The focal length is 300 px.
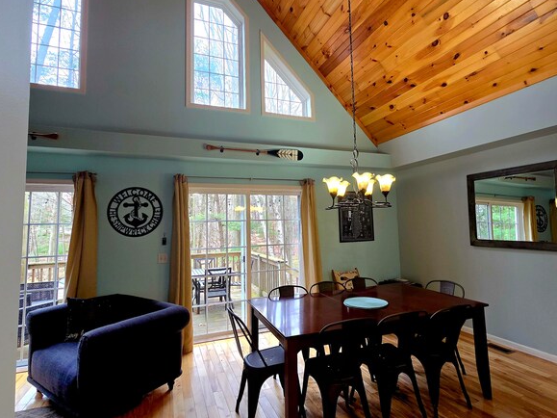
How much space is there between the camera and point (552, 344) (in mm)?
3311

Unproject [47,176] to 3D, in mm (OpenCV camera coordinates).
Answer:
(-2714, -383, 3648)

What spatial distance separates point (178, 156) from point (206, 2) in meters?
2.44

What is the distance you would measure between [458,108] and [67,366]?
512 cm

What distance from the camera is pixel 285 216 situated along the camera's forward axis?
481cm

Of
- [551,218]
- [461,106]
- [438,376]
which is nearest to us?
[438,376]

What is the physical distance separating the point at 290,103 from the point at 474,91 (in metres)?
2.60

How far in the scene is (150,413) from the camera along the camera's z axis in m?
2.68

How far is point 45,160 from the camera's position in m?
3.65

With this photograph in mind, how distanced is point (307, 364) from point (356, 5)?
4019 mm

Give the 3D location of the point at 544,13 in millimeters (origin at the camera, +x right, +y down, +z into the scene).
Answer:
(2417, -1768, 2645)

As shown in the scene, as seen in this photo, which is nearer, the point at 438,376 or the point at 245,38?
the point at 438,376

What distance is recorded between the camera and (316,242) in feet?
15.4

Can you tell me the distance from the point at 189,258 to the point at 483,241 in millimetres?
3913

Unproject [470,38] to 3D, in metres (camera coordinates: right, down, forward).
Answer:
(2.09, -1.85, 3.19)

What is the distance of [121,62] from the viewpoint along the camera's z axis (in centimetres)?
394

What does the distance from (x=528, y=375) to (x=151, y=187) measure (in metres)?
4.78

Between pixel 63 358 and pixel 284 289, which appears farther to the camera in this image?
pixel 284 289

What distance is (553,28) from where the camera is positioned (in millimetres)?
2686

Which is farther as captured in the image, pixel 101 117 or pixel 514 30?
pixel 101 117

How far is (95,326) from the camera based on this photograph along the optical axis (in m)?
3.16

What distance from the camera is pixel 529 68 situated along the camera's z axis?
3.08 m

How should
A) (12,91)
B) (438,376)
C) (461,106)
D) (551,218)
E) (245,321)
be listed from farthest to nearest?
(245,321)
(461,106)
(551,218)
(438,376)
(12,91)
